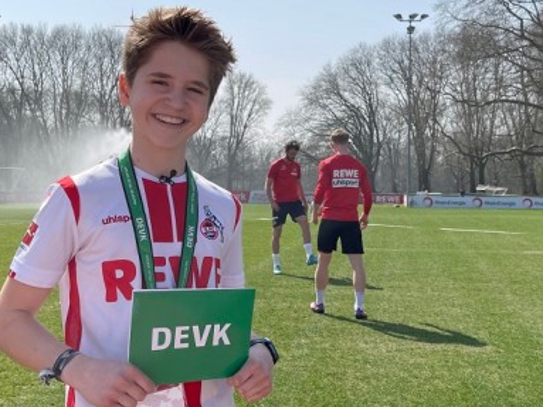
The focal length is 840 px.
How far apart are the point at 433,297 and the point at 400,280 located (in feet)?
5.83

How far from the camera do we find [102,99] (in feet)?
250

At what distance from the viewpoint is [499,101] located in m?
45.7

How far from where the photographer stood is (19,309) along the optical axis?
1.98 metres

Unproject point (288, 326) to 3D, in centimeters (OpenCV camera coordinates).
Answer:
(17, 118, 809)

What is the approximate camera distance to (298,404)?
5270 mm

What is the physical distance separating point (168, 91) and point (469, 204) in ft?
148

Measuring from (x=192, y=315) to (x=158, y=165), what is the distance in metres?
0.48

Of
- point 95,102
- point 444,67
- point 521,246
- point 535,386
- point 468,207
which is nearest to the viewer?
point 535,386

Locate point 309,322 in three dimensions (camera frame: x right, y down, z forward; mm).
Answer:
(386, 1187, 8387)

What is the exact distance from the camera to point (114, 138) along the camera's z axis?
72.2 metres

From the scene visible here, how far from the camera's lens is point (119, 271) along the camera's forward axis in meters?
2.00

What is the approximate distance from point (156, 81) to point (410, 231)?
21.7 metres

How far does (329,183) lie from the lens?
31.1 feet

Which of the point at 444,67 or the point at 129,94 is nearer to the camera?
the point at 129,94

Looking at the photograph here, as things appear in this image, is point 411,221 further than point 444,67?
No

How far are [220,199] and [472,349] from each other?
526 cm

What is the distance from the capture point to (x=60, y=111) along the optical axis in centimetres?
7884

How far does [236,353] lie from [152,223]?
0.38 metres

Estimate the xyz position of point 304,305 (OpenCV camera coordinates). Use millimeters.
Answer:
(374, 1154, 9516)

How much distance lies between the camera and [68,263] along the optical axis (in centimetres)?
203

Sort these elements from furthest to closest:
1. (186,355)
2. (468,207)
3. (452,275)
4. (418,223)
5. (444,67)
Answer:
(444,67)
(468,207)
(418,223)
(452,275)
(186,355)

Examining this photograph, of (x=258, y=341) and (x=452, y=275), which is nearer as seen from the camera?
(x=258, y=341)
